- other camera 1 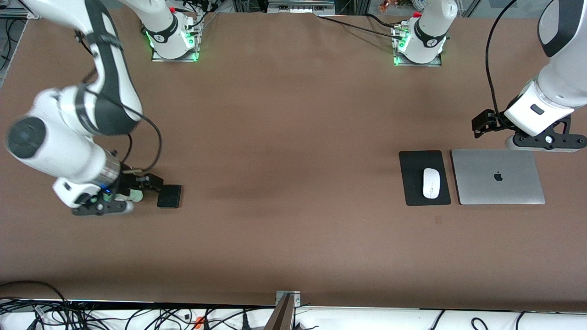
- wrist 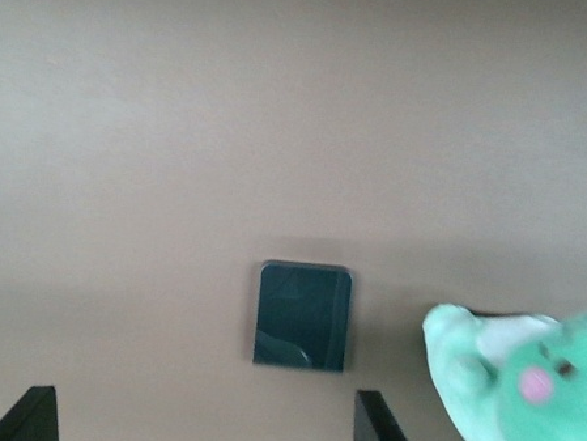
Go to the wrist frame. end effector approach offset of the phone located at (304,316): 23cm
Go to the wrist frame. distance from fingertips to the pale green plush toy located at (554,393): 19cm
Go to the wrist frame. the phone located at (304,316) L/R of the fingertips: right
